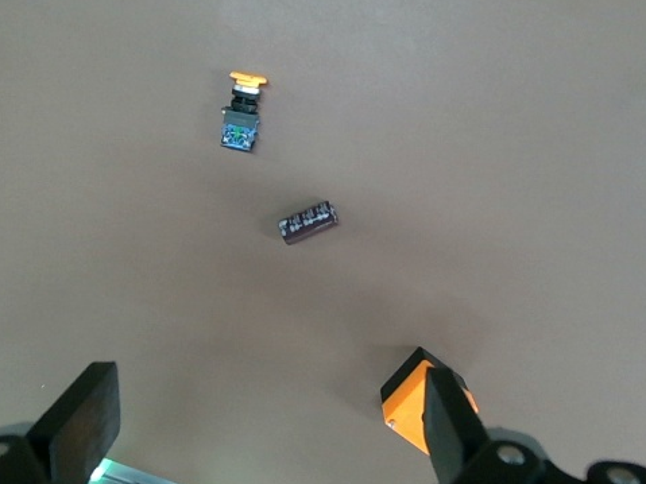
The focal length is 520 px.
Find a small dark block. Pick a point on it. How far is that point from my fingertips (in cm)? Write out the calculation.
Where the fingertips would meet: at (276, 379), depth ~ 16.4 cm
Small dark block: at (302, 224), depth ~ 57.3 cm
Ahead = object depth - fingertip depth = 57.3 - 16.4 = 40.9 cm
Right of the fingertips ~ 0.2 cm
Down from the fingertips ~ -2.2 cm
Straight-line distance = sqrt(ahead**2 + right**2 + down**2) = sqrt(40.9**2 + 0.2**2 + (-2.2)**2) = 41.0 cm
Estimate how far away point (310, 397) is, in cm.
64.0
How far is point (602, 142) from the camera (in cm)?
56.8
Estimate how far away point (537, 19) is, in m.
0.55
